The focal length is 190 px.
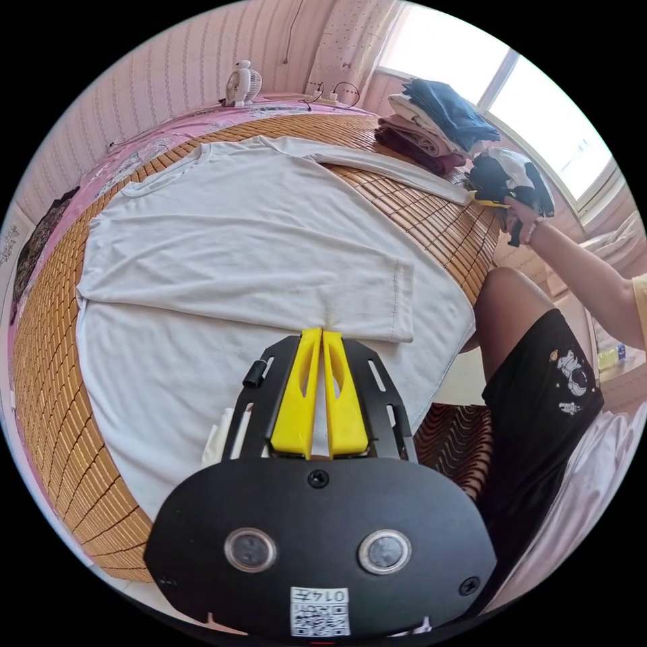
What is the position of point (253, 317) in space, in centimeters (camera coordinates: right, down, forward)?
(-8.5, -1.4, 21.8)

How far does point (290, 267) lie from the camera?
0.812 feet

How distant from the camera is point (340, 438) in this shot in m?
0.06

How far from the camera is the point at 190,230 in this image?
24.3 centimetres

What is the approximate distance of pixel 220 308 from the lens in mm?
213

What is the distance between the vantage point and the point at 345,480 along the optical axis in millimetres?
45

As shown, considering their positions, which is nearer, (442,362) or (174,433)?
(174,433)

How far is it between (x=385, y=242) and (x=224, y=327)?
0.28 meters

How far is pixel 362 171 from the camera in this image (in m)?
0.37

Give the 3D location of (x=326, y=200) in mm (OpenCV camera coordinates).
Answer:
(3, -239, 307)

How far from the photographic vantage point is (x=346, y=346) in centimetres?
10.9

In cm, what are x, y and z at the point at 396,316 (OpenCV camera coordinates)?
(9.8, -1.7, 24.9)

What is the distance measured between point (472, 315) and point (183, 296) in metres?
0.46

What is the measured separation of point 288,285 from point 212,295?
100mm

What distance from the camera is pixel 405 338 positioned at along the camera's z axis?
0.24 meters

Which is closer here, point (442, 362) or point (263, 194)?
point (442, 362)

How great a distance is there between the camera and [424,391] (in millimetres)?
226

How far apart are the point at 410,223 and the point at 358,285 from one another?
221mm

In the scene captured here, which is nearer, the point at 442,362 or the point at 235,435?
the point at 235,435

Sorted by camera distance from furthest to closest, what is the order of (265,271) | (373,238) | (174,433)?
(373,238), (265,271), (174,433)

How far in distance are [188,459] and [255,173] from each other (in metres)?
0.52

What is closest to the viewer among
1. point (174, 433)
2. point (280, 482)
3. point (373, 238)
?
point (280, 482)

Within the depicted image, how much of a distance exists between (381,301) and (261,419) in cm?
22.4
